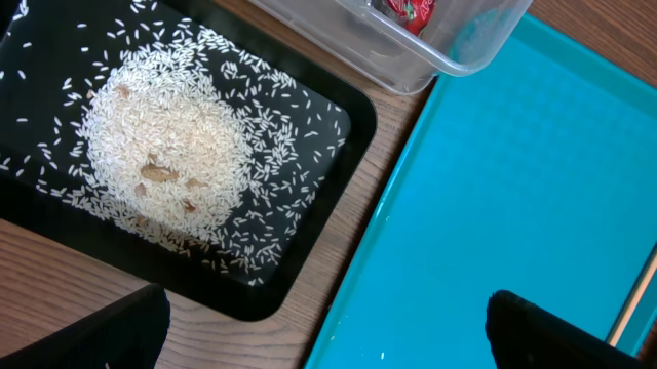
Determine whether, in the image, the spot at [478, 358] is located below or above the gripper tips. Below
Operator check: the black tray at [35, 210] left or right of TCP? Left
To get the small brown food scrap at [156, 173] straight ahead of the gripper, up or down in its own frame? Down
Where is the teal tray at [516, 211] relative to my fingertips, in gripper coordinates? Right by 17.0 centimetres, down by 8.2 centimetres, forward by 19.0 centimetres
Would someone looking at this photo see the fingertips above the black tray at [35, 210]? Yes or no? No
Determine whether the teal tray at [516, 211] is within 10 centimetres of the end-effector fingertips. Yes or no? No
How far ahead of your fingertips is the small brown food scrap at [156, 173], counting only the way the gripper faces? 15.9 centimetres
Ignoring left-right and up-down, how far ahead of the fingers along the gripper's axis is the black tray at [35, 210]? 13.3 centimetres
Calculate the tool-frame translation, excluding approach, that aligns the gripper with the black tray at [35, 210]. Left by 21.0 centimetres, down by 4.8 centimetres
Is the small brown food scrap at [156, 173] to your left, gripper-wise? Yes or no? Yes
